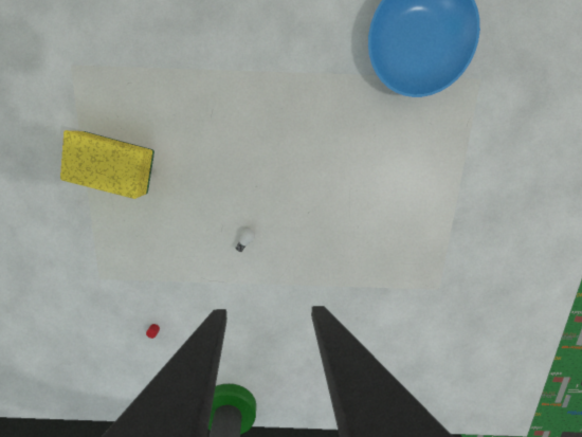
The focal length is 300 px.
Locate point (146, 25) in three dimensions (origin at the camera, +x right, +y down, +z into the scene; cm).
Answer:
(-17.0, -22.5, 34.8)

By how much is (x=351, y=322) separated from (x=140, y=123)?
40.7 centimetres

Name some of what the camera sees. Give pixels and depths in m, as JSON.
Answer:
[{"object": "cap", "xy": [152, 330], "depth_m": 0.431}, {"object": "sponge", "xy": [106, 164], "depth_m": 0.346}, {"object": "bowl", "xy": [423, 34], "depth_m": 0.366}]

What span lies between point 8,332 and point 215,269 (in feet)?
1.120

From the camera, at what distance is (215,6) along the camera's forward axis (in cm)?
34.8

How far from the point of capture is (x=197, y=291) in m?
0.435

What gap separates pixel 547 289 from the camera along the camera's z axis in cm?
46.6

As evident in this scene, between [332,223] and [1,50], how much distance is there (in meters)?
0.461

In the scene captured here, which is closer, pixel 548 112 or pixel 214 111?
pixel 214 111

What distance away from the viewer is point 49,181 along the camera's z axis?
38.3cm

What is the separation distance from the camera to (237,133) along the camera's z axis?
38.4 centimetres

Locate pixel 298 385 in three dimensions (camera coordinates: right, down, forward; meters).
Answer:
(0.012, 0.273, 0.486)

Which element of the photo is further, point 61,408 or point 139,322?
point 61,408

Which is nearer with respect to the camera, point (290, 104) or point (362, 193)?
point (290, 104)

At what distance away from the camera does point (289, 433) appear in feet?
2.231

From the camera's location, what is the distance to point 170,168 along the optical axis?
389mm

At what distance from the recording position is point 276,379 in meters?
0.481

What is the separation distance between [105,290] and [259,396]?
0.297 m
